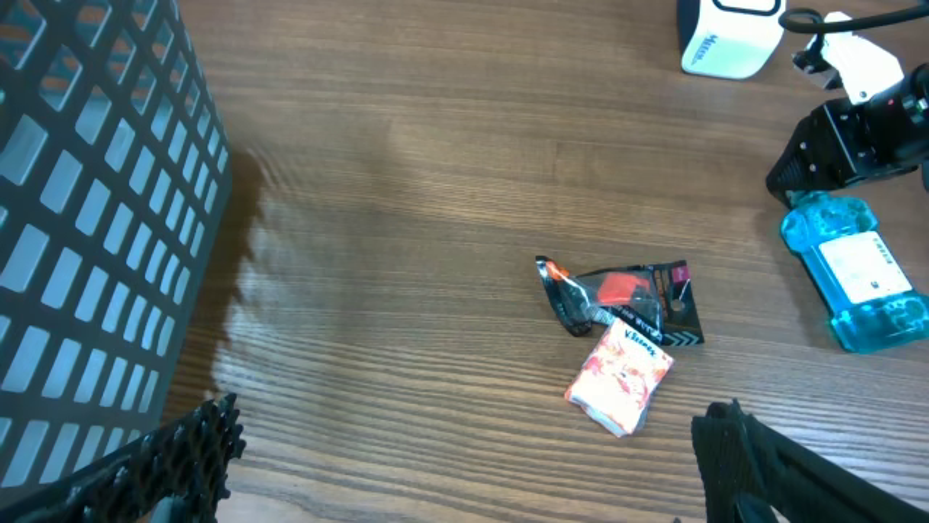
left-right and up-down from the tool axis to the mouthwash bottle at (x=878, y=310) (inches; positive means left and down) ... (-13.4, 5.2)
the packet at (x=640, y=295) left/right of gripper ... right
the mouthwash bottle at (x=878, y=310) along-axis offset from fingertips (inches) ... 10.2
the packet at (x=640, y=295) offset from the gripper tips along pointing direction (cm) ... 26.2
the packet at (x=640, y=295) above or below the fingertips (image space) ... above
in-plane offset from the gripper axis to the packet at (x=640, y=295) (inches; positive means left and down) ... (-5.6, 4.7)
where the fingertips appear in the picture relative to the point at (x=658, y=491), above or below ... above
